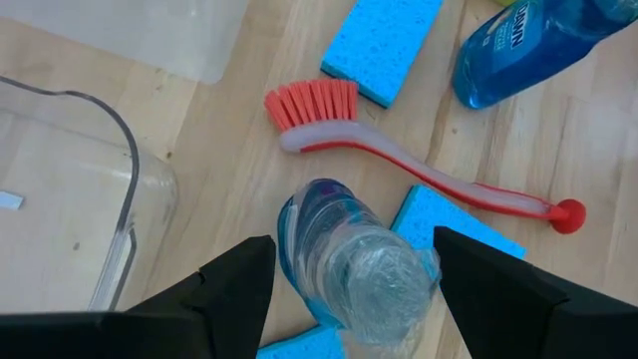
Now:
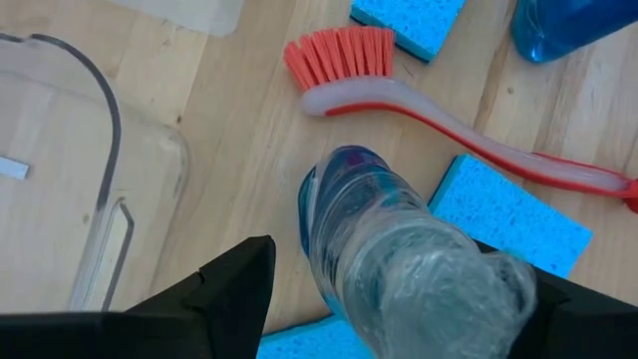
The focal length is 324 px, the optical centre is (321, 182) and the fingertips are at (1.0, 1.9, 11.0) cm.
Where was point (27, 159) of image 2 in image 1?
[21, 191]
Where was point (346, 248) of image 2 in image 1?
[323, 252]
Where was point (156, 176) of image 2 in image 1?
[148, 205]
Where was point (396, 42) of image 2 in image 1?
[359, 91]
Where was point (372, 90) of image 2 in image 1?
[340, 131]
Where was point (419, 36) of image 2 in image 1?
[378, 87]
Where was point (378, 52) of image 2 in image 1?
[344, 100]
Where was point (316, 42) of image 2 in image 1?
[292, 91]
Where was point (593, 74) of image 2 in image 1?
[518, 119]
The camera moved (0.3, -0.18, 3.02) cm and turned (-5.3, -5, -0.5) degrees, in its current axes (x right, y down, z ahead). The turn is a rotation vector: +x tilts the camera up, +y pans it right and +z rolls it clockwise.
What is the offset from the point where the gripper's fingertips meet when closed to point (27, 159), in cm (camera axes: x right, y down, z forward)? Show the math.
Same point in image 1: (21, 191)
Lens distortion: small
With the camera's turn undone = (21, 191) rotated by (5.3, 5, 0.5) degrees = (69, 159)
Disparity in x = 69 - 27 = 42 px
Pixels from centre = 69 - 321 = -252 px
Depth = (focal length * move right - pixels from centre * move ahead) / disparity = (324 * 0.3 - (-252) * 3.02) / 42 = (97.2 - (-761.04)) / 42 = 858.24 / 42 = 20.4 cm
Right of the camera ~ -18.8 cm
Down from the camera ~ -1.5 cm
Offset = (right, down, depth) - fingertips = (-18.8, -1.5, 20.4) - (1.0, 1.9, 11.0) = (-19.8, -3.4, 9.4) cm
Between the fingers? no
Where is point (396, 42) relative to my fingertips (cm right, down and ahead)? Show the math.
Same point in image 1: (359, 91)
Lens distortion: small
With the camera's turn undone = (359, 91) rotated by (5.3, 5, 0.5) degrees = (391, 57)
Disparity in y = 57 - 42 = 15 px
Pixels from centre = 57 - 182 = -125 px
Depth = (focal length * move down - pixels from centre * move ahead) / disparity = (324 * (-0.18) - (-125) * 3.02) / 15 = (-58.32 - (-377.5)) / 15 = 319.18 / 15 = 21.3 cm
Right of the camera = (x - centre x) * depth / focal length = (396 - 321) * 21.3 / 324 = 4.9 cm
Down from the camera = (y - centre y) * depth / focal length = (42 - 182) * 21.3 / 324 = -9.2 cm
Offset = (right, down, depth) - fingertips = (4.9, -9.2, 21.3) - (1.0, 1.9, 11.0) = (3.9, -11.1, 10.3) cm
Between the fingers? no
